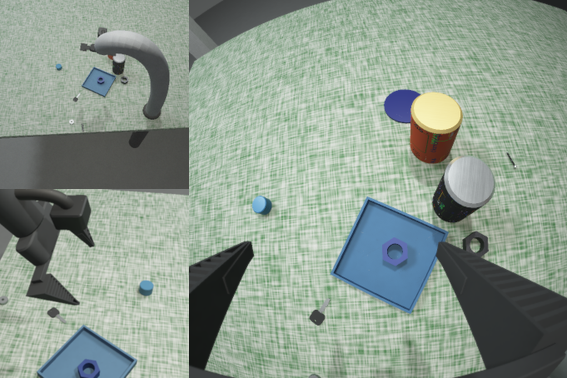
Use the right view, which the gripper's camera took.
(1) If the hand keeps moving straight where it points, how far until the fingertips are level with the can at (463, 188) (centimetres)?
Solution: 13.5 cm
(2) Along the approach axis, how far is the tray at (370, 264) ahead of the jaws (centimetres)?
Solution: 21.5 cm
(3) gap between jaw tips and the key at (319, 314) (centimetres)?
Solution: 30.3 cm
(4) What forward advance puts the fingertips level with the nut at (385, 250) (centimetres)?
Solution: 20.4 cm
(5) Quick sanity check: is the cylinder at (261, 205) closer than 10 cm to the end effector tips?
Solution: no
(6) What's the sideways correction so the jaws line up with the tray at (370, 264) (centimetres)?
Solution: 3.9 cm to the right
